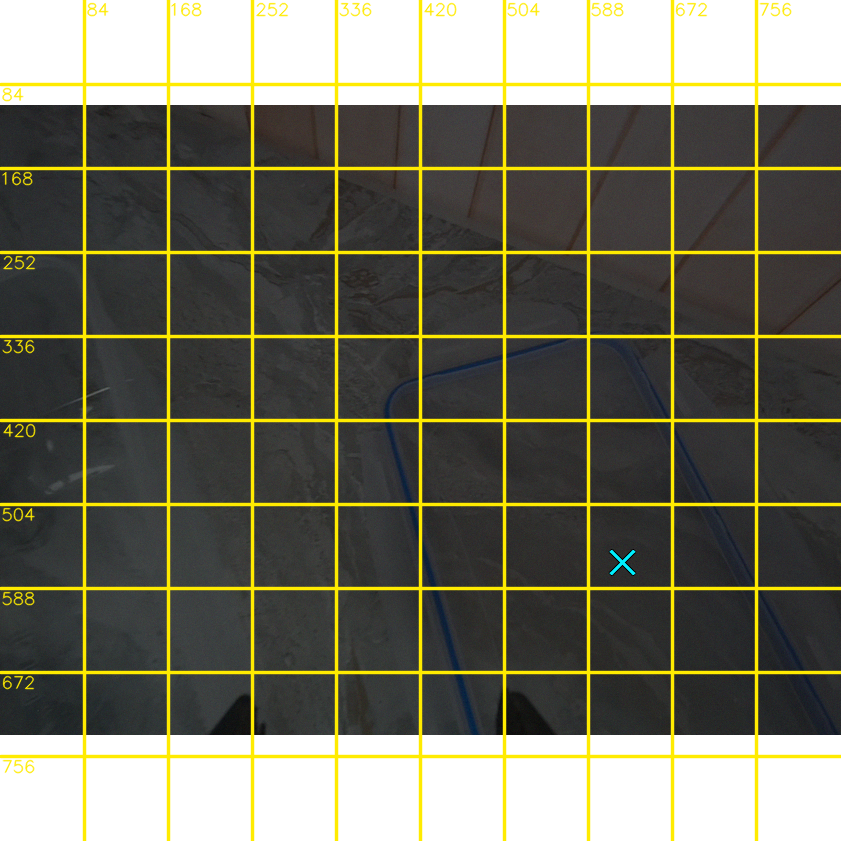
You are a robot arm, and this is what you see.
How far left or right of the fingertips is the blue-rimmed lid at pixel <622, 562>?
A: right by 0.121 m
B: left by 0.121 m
A
